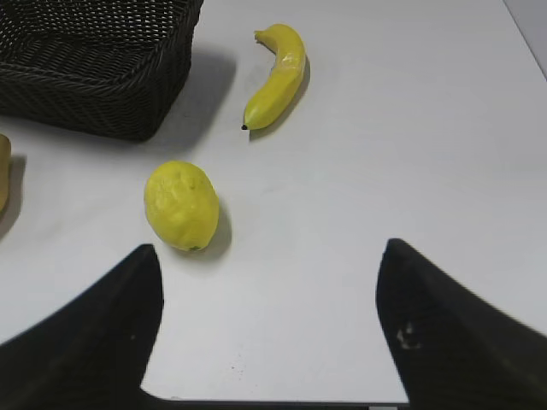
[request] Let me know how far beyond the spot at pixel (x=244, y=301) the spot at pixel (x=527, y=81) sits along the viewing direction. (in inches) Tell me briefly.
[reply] 4.9 inches behind.
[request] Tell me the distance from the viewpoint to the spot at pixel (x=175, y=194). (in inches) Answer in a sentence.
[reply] It's 13.5 inches away.
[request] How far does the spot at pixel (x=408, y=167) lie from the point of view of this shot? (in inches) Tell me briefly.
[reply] 16.2 inches.
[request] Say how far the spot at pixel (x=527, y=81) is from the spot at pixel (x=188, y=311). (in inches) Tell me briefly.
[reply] Estimated: 17.1 inches.
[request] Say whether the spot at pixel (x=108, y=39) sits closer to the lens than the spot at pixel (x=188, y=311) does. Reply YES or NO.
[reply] NO
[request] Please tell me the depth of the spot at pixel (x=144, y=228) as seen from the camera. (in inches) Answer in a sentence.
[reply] It's roughly 15.6 inches from the lens.
